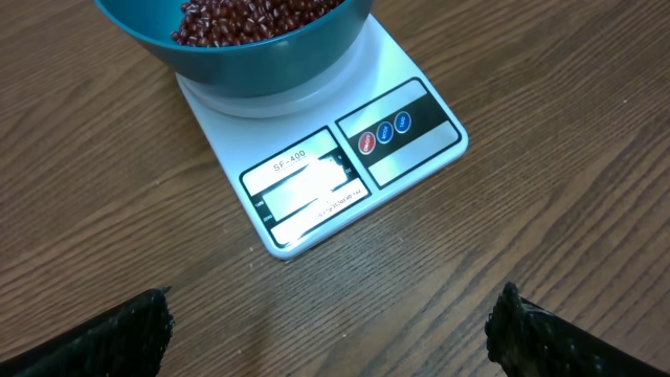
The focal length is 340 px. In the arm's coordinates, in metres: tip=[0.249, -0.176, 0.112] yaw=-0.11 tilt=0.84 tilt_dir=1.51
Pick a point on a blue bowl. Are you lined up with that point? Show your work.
Blue bowl: at (259, 68)
Spot straight below the gripper: (345, 318)
Offset right in the picture ~ -0.040 m
Offset up in the picture ~ 0.116 m
Picture right, in the arm's axes = (cos(yaw), sin(yaw)) = (cos(-0.11), sin(-0.11)) = (0.994, -0.110)
Picture up, in the arm's axes = (-sin(yaw), cos(yaw)) = (0.110, 0.994)
Move = offset right * picture right + offset up * picture up = -0.040 * (0.994, -0.110) + 0.116 * (0.110, 0.994) = (-0.027, 0.120) m
Target = tip + move = (0.249, -0.176) + (-0.027, 0.120) = (0.222, -0.056) m
Distance to move = sqrt((-0.027)**2 + 0.120**2) = 0.123 m
Lined up (within 0.02 m)? 0.123 >= 0.02, so no
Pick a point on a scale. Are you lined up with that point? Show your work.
Scale: at (327, 146)
Spot straight below the gripper: (345, 318)
Offset right in the picture ~ -0.011 m
Offset up in the picture ~ 0.106 m
Picture right, in the arm's axes = (cos(yaw), sin(yaw)) = (cos(-0.11), sin(-0.11)) = (0.994, -0.110)
Picture up, in the arm's axes = (-sin(yaw), cos(yaw)) = (0.110, 0.994)
Move = offset right * picture right + offset up * picture up = -0.011 * (0.994, -0.110) + 0.106 * (0.110, 0.994) = (0.001, 0.107) m
Target = tip + move = (0.249, -0.176) + (0.001, 0.107) = (0.250, -0.069) m
Distance to move = sqrt(0.001**2 + 0.107**2) = 0.107 m
Lined up (within 0.02 m)? 0.107 >= 0.02, so no
